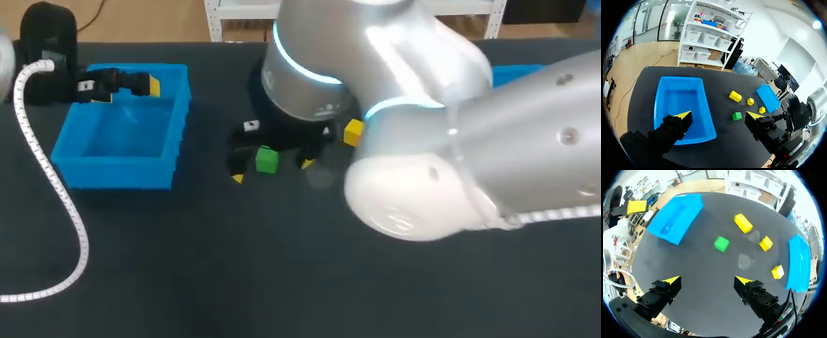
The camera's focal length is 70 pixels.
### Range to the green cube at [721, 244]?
Depth: 0.199 meters.

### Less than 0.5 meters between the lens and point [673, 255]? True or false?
true

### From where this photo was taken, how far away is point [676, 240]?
Close to 0.230 meters.

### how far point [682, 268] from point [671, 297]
Roughly 0.165 meters in a straight line.

